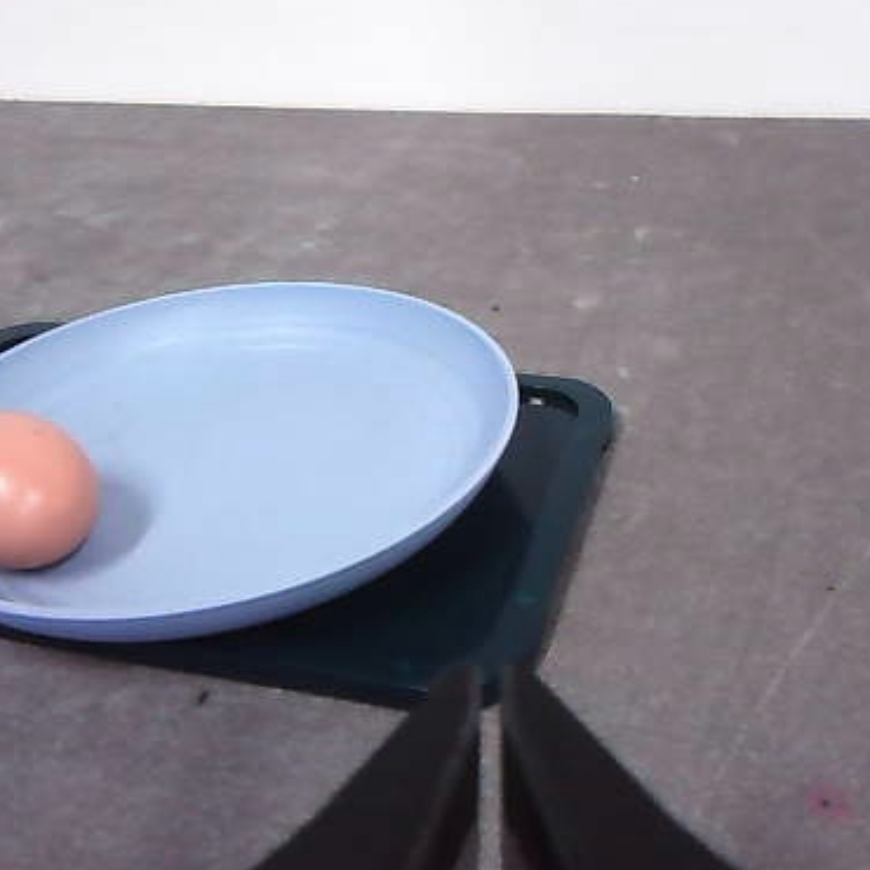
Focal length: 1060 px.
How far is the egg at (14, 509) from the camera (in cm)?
32.1
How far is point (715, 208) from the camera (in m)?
0.56
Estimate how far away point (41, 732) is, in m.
0.28
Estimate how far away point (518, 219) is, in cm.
56.2
